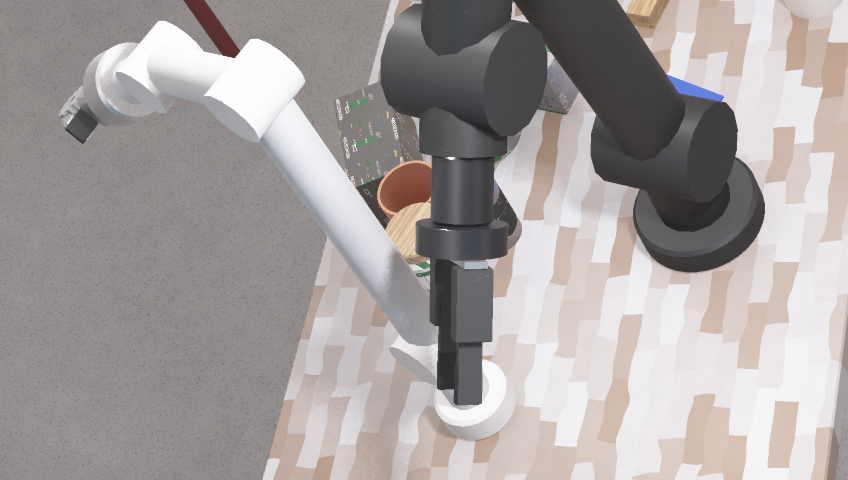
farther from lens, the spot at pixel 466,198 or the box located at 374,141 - the box located at 374,141
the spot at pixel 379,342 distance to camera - 234 centimetres
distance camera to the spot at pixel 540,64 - 193 centimetres
